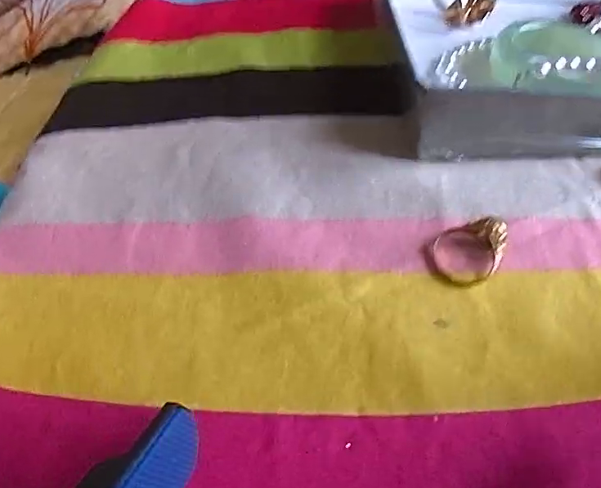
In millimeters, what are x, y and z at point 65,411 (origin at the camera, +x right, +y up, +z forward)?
(-73, -48, 134)

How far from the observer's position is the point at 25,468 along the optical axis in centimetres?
12.3

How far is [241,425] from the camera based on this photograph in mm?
127

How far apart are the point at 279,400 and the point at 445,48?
0.197 meters

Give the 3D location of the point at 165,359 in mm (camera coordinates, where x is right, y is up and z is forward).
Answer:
(-40, -33, 142)

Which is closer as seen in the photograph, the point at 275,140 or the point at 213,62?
the point at 275,140

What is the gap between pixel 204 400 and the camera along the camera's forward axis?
133 mm

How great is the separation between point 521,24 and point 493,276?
0.475ft

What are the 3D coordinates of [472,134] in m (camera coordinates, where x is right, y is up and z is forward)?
(0.061, 0.041, 0.173)

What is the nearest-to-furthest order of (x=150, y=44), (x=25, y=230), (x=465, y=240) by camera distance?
(x=465, y=240) → (x=25, y=230) → (x=150, y=44)

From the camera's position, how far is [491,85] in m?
0.207

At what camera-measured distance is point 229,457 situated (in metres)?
0.121

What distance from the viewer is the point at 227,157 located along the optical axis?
200mm

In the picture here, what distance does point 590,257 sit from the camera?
5.80 inches

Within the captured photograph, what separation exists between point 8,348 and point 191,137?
0.114 meters

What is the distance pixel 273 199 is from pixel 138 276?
0.055 metres

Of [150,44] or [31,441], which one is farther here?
[150,44]

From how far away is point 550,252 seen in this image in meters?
0.150

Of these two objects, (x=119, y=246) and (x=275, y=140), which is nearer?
(x=119, y=246)

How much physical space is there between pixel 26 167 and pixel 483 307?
20.9 centimetres

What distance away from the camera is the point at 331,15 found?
28.6 centimetres

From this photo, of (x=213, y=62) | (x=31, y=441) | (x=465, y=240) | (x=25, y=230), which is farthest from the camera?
(x=213, y=62)

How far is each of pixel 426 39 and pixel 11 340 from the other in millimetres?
238
